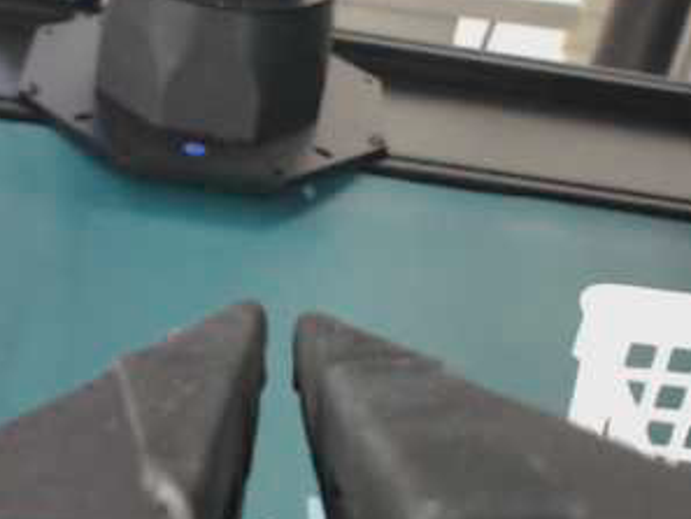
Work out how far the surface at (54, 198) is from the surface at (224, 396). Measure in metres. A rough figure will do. Approximately 0.65 metres
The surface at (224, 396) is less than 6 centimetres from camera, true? No
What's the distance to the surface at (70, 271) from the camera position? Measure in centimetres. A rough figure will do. Approximately 70 centimetres
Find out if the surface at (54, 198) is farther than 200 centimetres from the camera No
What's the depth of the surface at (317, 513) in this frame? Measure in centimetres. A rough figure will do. Approximately 59 centimetres
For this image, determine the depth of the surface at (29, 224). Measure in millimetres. Approximately 733 millimetres
